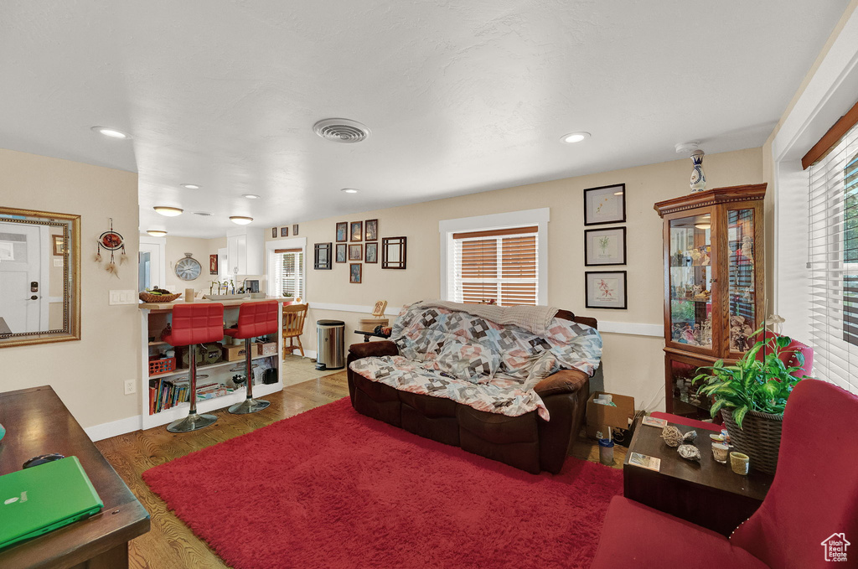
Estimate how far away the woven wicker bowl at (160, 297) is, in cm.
335.5
